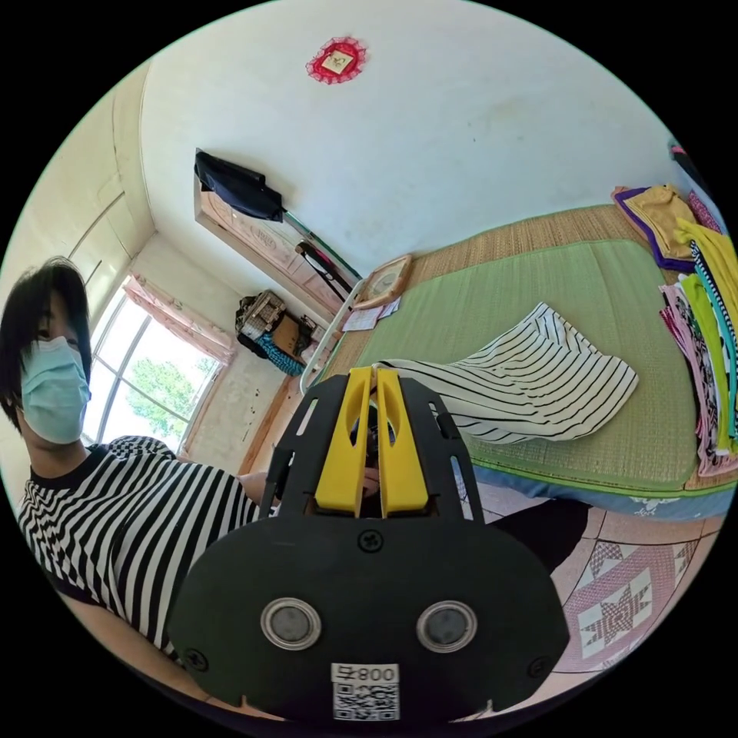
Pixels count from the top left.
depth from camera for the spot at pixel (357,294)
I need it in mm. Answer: I'd say 1382 millimeters.
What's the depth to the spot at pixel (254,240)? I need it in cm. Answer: Estimated at 164 centimeters.
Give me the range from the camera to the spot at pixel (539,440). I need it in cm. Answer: Its depth is about 35 centimeters.
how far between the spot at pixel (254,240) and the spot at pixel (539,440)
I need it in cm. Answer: Close to 241 centimeters.
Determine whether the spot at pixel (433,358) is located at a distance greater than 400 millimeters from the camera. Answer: yes
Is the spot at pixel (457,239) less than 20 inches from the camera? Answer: no
